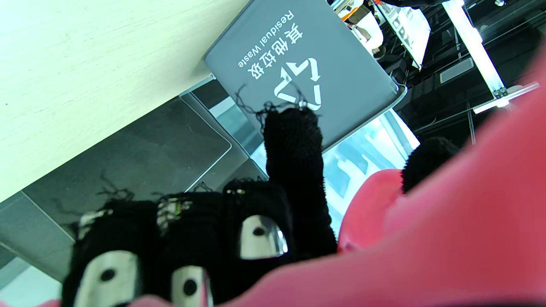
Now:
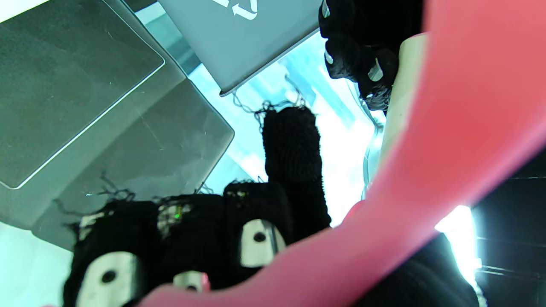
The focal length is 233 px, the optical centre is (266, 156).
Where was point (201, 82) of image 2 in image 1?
[260, 160]
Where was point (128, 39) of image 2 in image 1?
[203, 130]
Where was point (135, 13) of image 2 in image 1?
[209, 110]
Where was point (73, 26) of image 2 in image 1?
[164, 124]
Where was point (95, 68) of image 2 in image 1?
[178, 156]
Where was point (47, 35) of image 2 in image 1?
[145, 133]
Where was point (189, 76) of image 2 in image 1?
[251, 156]
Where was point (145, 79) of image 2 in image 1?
[216, 162]
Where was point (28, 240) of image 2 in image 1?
out of view
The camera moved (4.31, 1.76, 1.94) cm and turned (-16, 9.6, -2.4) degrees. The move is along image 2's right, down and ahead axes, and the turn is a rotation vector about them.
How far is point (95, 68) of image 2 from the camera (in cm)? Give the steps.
Same point in image 1: (178, 156)
Lens distortion: small
Corrected for the turn = (178, 156) rotated by (16, -9.6, 2.4) degrees = (126, 81)
Disparity in x = 126 − 95 = 31 px
Pixels from centre = 126 − 266 = -140 px
Depth = (focal length × move right − pixels from centre × move ahead) ÷ disparity = (233 × 4.31 − (-140) × 1.94) ÷ 31 = (1004.23 − (-271.6)) ÷ 31 = 1275.83 ÷ 31 = 41.2 cm
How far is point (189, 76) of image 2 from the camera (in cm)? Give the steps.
Same point in image 1: (251, 156)
Lens distortion: small
Corrected for the turn = (251, 156) rotated by (16, -9.6, 2.4) degrees = (211, 87)
Disparity in x = 211 − 189 = 22 px
Pixels from centre = 211 − 266 = -55 px
Depth = (focal length × move right − pixels from centre × move ahead) ÷ disparity = (233 × 4.31 − (-55) × 1.94) ÷ 22 = (1004.23 − (-106.7)) ÷ 22 = 1110.93 ÷ 22 = 50.5 cm
